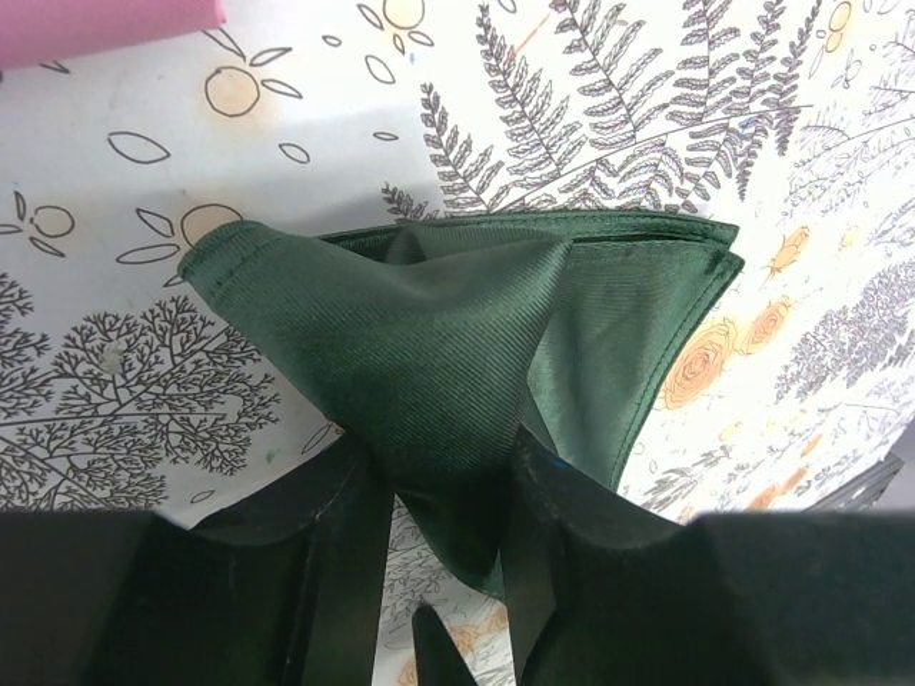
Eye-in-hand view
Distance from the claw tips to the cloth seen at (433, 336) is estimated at 2.0 inches.
